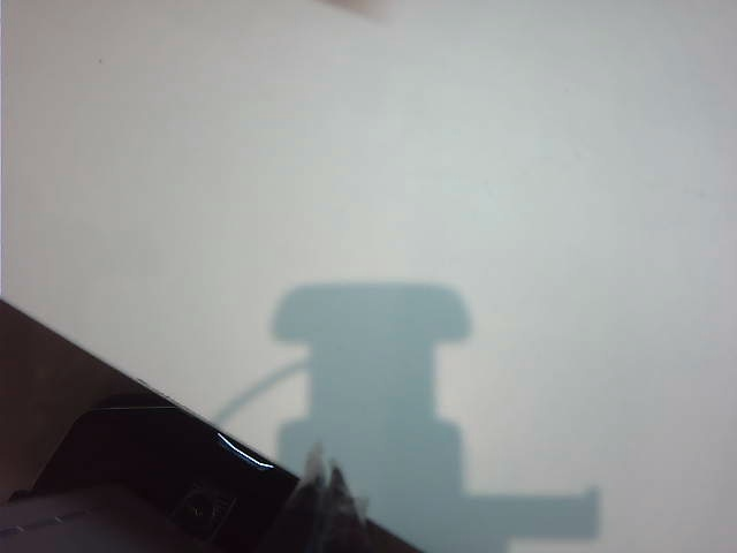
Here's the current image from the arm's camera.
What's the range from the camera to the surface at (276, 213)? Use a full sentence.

In this image, the depth of the surface at (276, 213) is roughly 10 inches.

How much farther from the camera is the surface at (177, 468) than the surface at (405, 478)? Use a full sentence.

The additional distance from the camera to the surface at (177, 468), beyond the surface at (405, 478), is 24 inches.

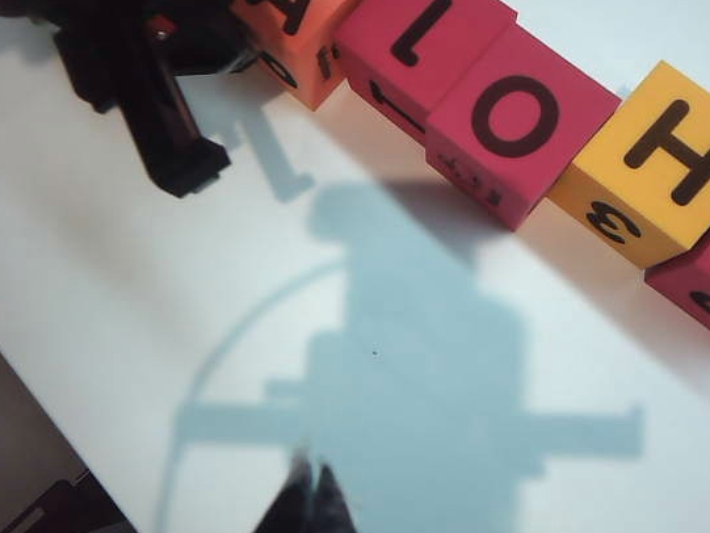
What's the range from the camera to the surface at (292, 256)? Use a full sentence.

In this image, the depth of the surface at (292, 256) is roughly 11 inches.

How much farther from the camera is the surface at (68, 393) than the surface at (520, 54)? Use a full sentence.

The additional distance from the camera to the surface at (68, 393), beyond the surface at (520, 54), is 2 inches.

